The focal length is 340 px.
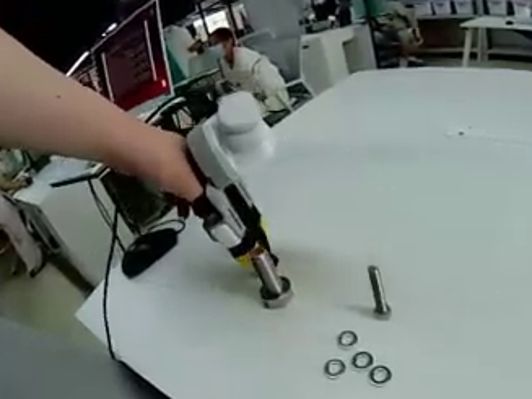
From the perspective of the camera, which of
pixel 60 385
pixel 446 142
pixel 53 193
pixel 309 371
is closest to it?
pixel 309 371

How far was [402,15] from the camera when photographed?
13.918 ft

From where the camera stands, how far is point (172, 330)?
38.9cm

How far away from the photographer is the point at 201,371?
318 millimetres

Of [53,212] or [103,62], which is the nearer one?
[103,62]

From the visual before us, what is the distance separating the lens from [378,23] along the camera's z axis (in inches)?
161.57

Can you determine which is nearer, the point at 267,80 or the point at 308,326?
the point at 308,326

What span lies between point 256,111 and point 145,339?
0.301m

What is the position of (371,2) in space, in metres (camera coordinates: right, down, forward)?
(1.167, -2.595, 3.762)

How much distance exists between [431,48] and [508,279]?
556.4cm

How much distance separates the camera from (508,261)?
28.3 cm

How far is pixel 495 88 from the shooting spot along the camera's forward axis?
72.2 cm

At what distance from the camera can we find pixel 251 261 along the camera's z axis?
37.0 cm

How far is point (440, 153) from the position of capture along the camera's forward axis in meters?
0.510

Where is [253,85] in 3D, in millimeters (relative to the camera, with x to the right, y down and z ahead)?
(-131, -904, 2635)

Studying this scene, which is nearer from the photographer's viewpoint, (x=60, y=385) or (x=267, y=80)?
(x=60, y=385)

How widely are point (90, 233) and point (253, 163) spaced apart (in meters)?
2.006

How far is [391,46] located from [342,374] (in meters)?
4.872

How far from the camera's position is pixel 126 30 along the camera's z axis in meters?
0.742

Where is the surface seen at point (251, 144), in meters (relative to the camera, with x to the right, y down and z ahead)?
(-0.014, -0.050, 0.310)

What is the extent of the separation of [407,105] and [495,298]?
606 millimetres

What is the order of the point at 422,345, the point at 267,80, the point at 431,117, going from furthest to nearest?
1. the point at 267,80
2. the point at 431,117
3. the point at 422,345

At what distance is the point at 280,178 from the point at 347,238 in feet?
0.786
